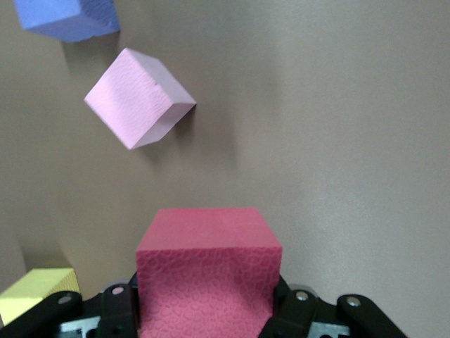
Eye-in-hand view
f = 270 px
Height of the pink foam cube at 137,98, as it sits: 6.3 cm
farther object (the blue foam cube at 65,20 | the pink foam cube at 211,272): the blue foam cube
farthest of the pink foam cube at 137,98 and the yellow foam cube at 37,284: the yellow foam cube
